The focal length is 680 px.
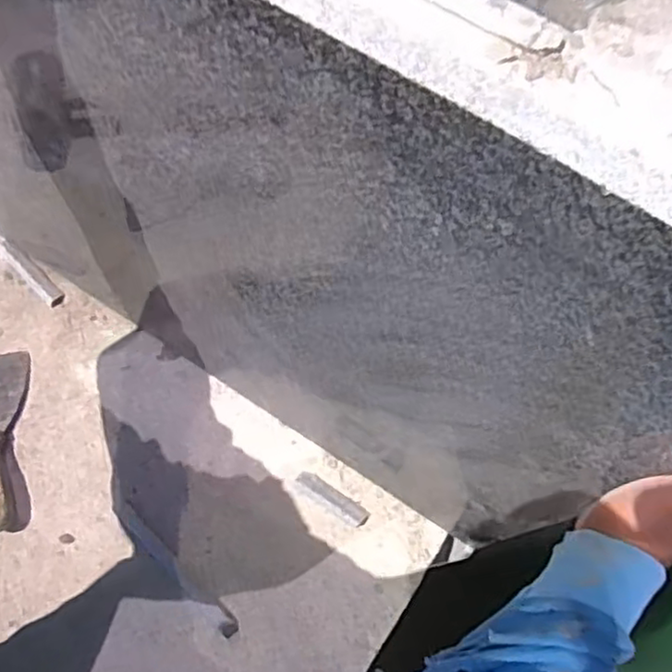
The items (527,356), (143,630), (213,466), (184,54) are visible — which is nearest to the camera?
(184,54)

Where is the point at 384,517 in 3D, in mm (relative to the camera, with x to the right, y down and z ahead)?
(50, 192, 713)

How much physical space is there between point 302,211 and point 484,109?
13.3 centimetres

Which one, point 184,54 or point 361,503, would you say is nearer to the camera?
point 184,54

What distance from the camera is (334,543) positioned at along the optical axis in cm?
69.7

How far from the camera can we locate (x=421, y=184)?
12.43 inches

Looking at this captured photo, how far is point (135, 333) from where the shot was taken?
2.468ft

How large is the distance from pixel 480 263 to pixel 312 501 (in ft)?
1.426

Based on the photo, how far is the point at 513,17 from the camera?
444 mm

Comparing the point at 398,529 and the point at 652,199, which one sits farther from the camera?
the point at 398,529

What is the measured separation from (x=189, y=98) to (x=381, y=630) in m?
0.532

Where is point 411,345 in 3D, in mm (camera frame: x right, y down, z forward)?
(45, 7, 431)

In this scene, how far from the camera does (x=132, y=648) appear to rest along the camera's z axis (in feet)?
2.050

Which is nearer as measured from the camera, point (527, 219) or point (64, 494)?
point (527, 219)

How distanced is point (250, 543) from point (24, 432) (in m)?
0.275

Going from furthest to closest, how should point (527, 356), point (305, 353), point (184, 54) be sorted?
point (305, 353), point (527, 356), point (184, 54)

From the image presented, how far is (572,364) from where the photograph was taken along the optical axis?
0.361 meters

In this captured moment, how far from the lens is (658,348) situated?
1.037 ft

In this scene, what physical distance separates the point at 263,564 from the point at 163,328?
28.3 cm

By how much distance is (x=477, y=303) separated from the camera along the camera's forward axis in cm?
36.1

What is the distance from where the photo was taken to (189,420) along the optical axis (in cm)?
72.8

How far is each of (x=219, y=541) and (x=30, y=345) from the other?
1.023ft

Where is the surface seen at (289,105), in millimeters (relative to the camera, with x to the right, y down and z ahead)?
(-23, -101, 321)
